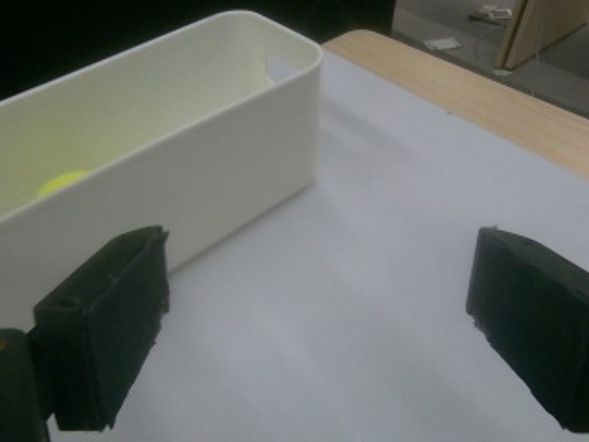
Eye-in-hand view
* **less depth (the point at x=300, y=74 vs the point at x=89, y=116):** point at x=300, y=74
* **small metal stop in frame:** No
